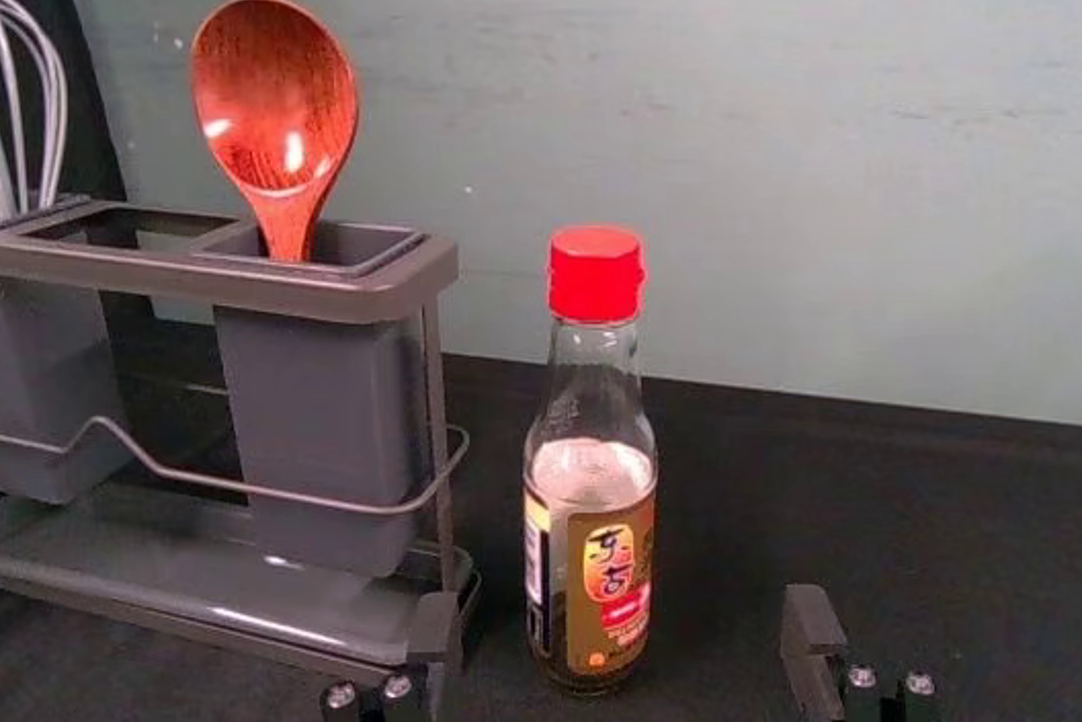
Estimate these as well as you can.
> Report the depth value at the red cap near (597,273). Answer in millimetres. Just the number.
237
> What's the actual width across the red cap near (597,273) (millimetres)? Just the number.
28
